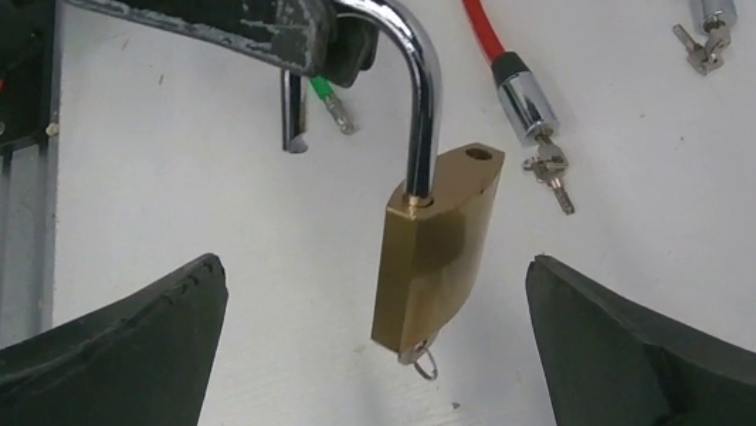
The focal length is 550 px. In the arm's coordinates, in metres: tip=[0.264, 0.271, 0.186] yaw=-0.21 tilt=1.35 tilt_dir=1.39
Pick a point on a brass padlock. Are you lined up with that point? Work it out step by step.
Brass padlock: at (438, 212)
Going straight down, the gripper lands at: (429, 374)
Error right in the picture: about 0.019 m
Error up in the picture: about 0.001 m
Picture right, in the arm's axes = (cos(yaw), sin(yaw)) = (cos(-0.21), sin(-0.21)) = (0.978, -0.208)
Picture up, in the arm's axes = (-sin(yaw), cos(yaw)) = (0.208, 0.978)
Move = error right * picture right + error up * picture up = 0.019 * (0.978, -0.208) + 0.001 * (0.208, 0.978) = (0.019, -0.003) m
New position = tip + move = (0.264, 0.271) + (0.019, -0.003) = (0.283, 0.268) m
Distance to move = sqrt(0.019^2 + (-0.003)^2) = 0.019 m
Lined up (within 0.02 m)? 0.019 < 0.02, so yes
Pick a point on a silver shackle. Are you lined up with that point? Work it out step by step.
Silver shackle: at (372, 6)
Going straight down, the gripper lands at: (429, 374)
Error right in the picture: about 0.010 m, ignoring height (the point only appears left of the landing spot because of the viewpoint)
Error up in the picture: about 0.032 m
Picture right, in the arm's axes = (cos(yaw), sin(yaw)) = (cos(-0.21), sin(-0.21)) = (0.978, -0.208)
Picture up, in the arm's axes = (-sin(yaw), cos(yaw)) = (0.208, 0.978)
Move = error right * picture right + error up * picture up = 0.010 * (0.978, -0.208) + 0.032 * (0.208, 0.978) = (0.016, 0.029) m
New position = tip + move = (0.264, 0.271) + (0.016, 0.029) = (0.280, 0.300) m
Distance to move = sqrt(0.016^2 + 0.029^2) = 0.033 m
Lined up (within 0.02 m)? 0.033 >= 0.02, so no
